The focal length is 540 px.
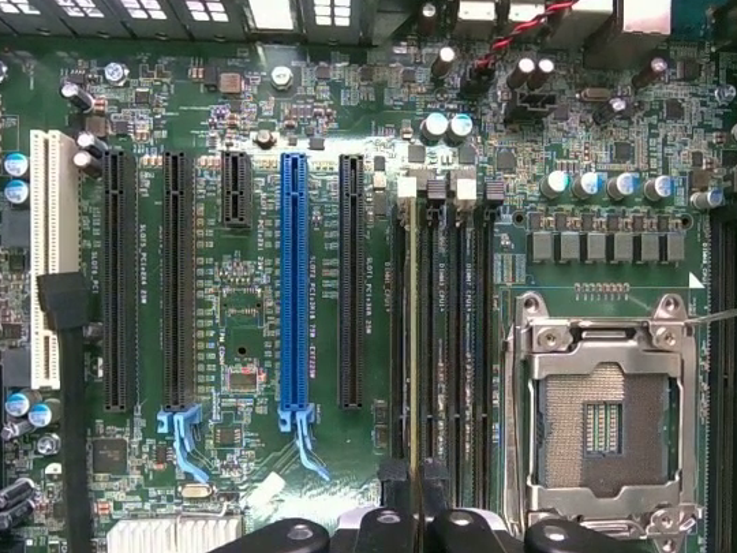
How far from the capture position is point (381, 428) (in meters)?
0.197

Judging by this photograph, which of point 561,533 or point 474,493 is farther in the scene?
point 474,493

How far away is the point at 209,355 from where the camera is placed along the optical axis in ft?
0.639

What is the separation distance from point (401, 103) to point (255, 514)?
16.0cm

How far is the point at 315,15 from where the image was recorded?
18.2 centimetres

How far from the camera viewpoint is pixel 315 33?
0.637 feet

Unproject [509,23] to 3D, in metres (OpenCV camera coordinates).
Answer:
(0.050, -0.089, 0.191)

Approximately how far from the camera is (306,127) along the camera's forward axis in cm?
19.9

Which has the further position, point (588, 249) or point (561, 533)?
point (588, 249)

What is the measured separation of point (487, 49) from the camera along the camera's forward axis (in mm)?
202

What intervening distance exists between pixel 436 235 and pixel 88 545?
167mm

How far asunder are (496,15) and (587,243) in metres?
0.087

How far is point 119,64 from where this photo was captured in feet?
0.644

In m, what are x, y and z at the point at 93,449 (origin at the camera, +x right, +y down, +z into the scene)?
(-0.099, 0.062, 0.192)

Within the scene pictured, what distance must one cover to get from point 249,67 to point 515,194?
108mm

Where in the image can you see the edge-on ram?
(412, 320)

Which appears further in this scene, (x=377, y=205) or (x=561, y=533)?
(x=377, y=205)

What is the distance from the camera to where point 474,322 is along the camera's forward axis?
0.198 metres
